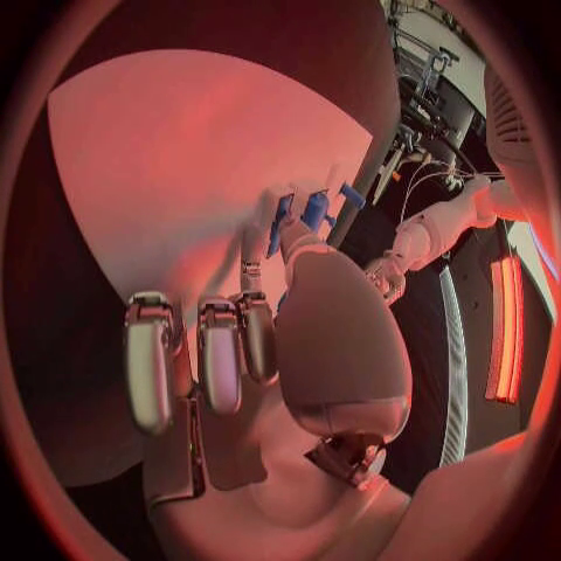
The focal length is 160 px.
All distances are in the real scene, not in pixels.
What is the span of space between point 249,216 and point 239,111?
6.4 centimetres

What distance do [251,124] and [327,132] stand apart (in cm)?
9.9

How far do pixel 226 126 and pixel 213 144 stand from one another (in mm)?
10

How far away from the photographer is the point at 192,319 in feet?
0.415

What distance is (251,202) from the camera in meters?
0.112

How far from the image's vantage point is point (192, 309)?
0.119m

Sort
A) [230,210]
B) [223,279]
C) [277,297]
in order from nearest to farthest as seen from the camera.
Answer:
[230,210]
[223,279]
[277,297]

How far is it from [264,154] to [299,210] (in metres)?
0.059

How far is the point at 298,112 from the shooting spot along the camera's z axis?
9.0 cm

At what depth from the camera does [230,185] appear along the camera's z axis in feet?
0.290

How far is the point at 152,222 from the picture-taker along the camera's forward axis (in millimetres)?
61

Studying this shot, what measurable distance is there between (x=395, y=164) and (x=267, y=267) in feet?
5.515

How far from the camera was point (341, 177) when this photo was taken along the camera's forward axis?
21.1cm

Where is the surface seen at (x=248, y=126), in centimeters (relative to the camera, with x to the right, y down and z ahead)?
(-1.6, -7.1, 7.3)

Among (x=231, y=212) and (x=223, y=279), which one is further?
(x=223, y=279)

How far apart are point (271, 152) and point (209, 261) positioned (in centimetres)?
7.7

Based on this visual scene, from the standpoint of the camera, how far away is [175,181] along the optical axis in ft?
0.199

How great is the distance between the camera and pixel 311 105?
3.67 inches

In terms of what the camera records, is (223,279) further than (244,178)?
Yes

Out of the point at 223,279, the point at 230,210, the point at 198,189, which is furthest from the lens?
the point at 223,279

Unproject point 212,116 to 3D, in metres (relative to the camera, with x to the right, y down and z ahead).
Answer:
(-0.031, -0.063, 0.055)

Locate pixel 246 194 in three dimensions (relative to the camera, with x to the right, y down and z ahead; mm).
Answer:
(-21, -48, 103)

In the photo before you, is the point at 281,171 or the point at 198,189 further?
the point at 281,171
